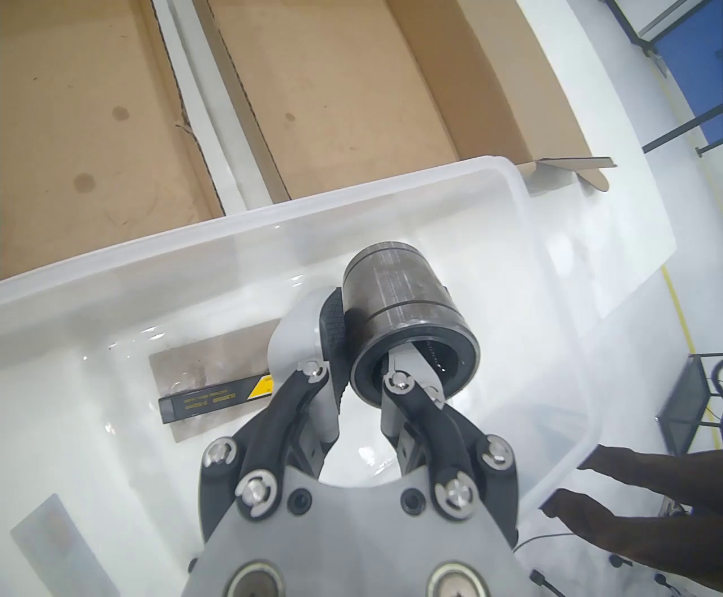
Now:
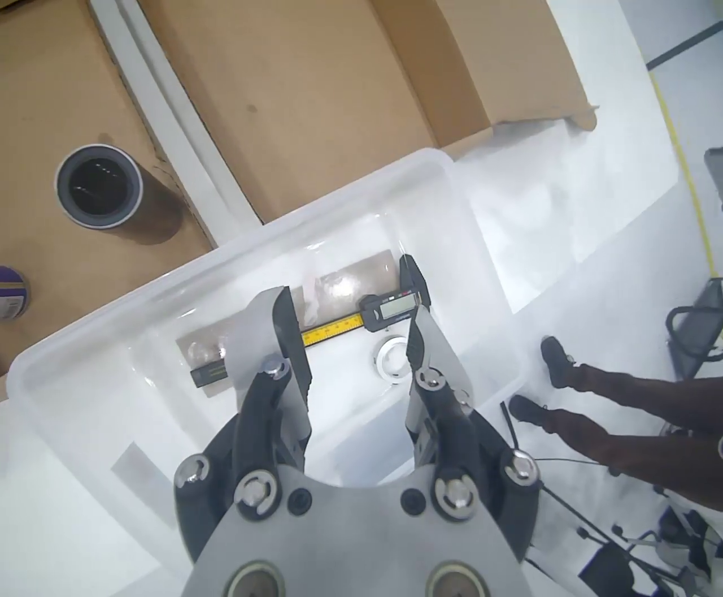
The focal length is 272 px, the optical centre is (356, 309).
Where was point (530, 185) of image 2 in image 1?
[553, 235]
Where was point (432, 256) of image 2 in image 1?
[463, 293]
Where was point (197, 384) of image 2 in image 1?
[165, 419]
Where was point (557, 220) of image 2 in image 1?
[580, 272]
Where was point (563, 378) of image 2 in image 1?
hidden
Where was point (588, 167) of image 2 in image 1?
[602, 225]
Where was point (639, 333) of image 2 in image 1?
[630, 408]
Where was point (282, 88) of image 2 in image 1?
[321, 104]
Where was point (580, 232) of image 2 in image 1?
[601, 287]
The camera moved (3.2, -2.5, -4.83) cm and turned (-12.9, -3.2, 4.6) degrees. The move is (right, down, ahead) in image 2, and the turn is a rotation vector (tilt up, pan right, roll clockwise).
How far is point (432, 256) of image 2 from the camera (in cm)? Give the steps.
In image 1: (463, 293)
Lens distortion: small
Without the rotation = (463, 293) rotated by (12.9, 3.2, -4.6) degrees = (482, 218)
Disparity in x = 482 − 432 = 50 px
Pixels from centre = 482 − 356 = 126 px
Depth = (focal length × move right − pixels from centre × move ahead) ÷ disparity = (272 × 3.2 − 126 × (-4.83)) ÷ 50 = (870.4 − (-608.58)) ÷ 50 = 1478.98 ÷ 50 = 29.6 cm
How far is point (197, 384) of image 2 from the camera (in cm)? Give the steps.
In image 1: (165, 419)
Lens distortion: too large to triangulate
Depth ≈ 23.1 cm
